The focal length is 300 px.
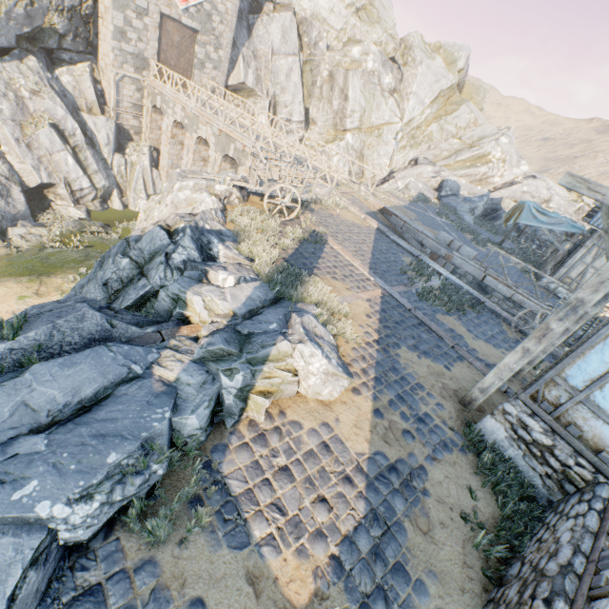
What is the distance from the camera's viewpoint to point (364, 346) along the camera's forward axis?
6395mm

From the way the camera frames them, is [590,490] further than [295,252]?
No

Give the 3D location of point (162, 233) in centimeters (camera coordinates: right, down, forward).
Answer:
(-307, -153, 657)

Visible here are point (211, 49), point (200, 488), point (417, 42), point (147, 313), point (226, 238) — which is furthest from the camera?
point (417, 42)

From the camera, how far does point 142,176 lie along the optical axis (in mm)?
23438

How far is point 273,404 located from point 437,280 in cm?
879

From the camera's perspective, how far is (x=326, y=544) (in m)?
3.33

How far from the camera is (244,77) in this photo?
89.0ft

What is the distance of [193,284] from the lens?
18.4 ft

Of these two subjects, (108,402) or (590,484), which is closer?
(108,402)

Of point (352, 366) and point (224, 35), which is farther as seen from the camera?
point (224, 35)

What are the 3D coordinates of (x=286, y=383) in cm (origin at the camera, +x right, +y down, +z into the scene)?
(-26, 118, 456)

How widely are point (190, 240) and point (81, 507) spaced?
5.06 meters

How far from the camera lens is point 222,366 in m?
4.00

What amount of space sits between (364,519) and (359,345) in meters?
3.20

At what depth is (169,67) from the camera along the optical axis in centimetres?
2309

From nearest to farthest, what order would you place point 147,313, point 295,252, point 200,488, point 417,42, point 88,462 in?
1. point 88,462
2. point 200,488
3. point 147,313
4. point 295,252
5. point 417,42

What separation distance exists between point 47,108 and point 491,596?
1094 inches

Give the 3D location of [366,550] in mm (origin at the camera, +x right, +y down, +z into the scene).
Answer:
(702, 2771, 3430)

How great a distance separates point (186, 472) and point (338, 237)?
9.02 meters

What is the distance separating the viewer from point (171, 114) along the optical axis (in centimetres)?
2178

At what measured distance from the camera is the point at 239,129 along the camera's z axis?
17.9m

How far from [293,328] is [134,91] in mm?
26470
